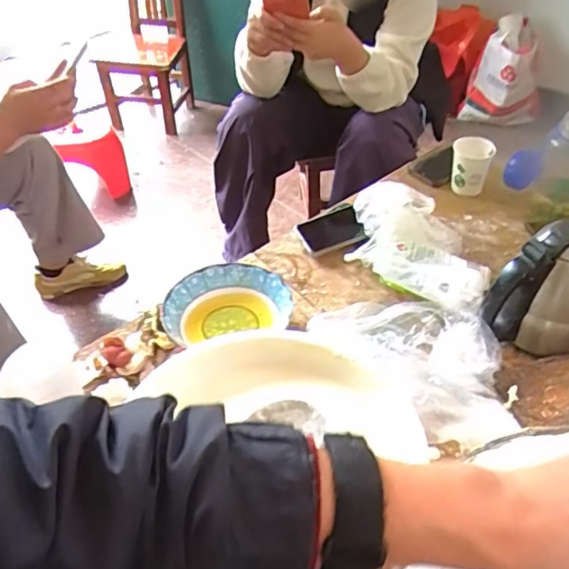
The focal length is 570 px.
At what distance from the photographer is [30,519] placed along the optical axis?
0.660 feet

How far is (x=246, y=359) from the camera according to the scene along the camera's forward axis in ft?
2.053

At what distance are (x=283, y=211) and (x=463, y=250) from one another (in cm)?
98.3

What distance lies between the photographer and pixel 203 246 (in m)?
1.716

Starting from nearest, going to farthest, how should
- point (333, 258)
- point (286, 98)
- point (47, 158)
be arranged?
point (333, 258) < point (47, 158) < point (286, 98)

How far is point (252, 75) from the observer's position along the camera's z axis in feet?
3.930

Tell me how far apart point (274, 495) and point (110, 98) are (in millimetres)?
2449

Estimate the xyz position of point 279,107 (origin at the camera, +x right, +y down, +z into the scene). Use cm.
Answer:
(-1.2, -40.6, 129.8)

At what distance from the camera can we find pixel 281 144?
1.338 m

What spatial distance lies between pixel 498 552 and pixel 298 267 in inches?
25.95

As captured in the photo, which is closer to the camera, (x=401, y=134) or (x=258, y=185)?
(x=401, y=134)

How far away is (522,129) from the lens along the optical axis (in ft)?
7.838

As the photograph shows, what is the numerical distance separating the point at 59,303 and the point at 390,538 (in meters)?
1.401

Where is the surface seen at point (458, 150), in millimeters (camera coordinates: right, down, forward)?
(307, -237, 1002)

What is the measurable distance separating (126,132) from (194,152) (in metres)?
0.420

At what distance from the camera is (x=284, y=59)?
48.39 inches

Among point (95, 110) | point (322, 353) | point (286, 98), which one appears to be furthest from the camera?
point (95, 110)

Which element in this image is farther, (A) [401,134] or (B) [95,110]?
(B) [95,110]

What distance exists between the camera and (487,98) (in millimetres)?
2294

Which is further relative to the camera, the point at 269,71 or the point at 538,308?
the point at 269,71

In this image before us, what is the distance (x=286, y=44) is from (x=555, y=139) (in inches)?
19.33

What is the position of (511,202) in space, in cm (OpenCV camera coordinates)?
(38.8, -14.0, 96.8)

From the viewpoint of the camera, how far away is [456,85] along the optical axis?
2332mm
